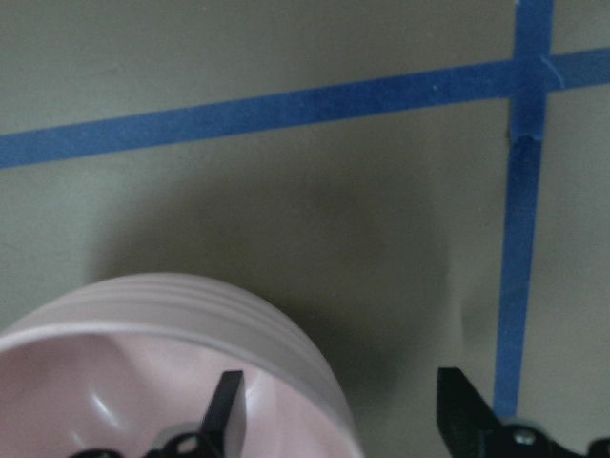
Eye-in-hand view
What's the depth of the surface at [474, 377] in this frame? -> around 173 mm
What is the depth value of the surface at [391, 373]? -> around 173 mm
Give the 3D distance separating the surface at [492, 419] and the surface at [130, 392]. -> around 125 mm
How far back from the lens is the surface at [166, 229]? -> around 147 mm
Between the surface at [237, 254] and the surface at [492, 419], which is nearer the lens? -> the surface at [492, 419]
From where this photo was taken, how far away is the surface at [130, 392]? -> around 165 mm
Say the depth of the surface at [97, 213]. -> around 144 mm
